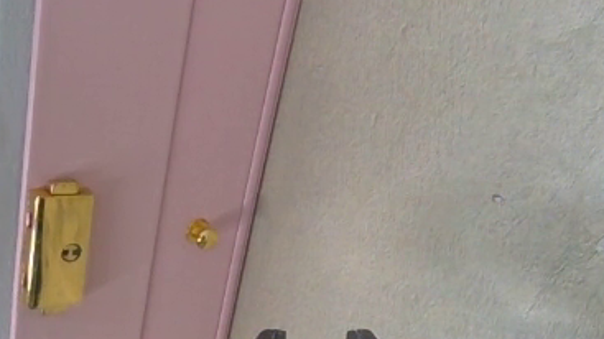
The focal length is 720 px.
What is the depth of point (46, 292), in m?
0.192
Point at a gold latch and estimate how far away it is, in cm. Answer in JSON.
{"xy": [60, 208], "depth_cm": 18.3}
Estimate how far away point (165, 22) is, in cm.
18.4
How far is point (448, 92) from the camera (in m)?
0.177
